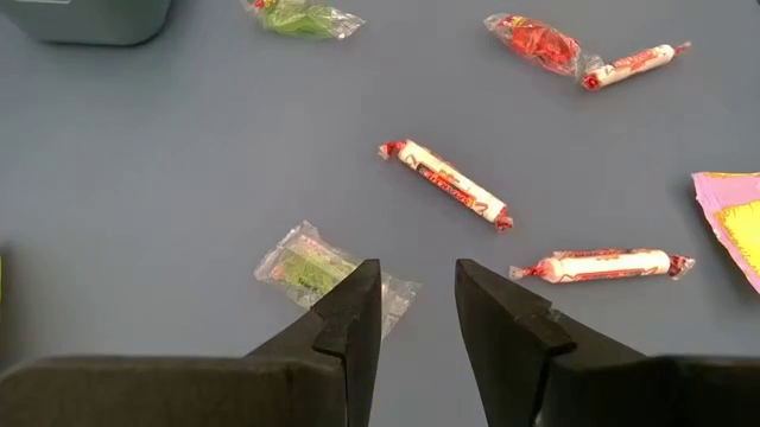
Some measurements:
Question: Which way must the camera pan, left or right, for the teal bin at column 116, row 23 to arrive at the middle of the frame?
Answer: left

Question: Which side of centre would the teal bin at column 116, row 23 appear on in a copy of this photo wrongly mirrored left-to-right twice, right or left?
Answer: left

